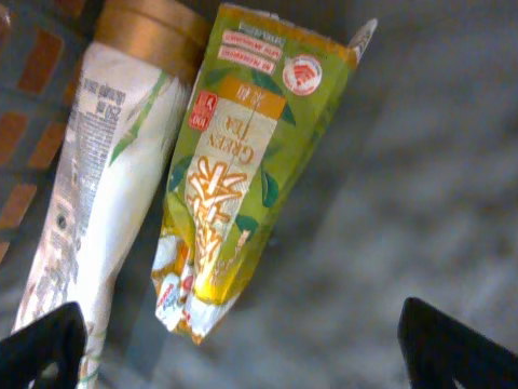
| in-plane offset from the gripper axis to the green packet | 0.012 m to the right; 0.058 m up |
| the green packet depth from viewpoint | 0.121 m |
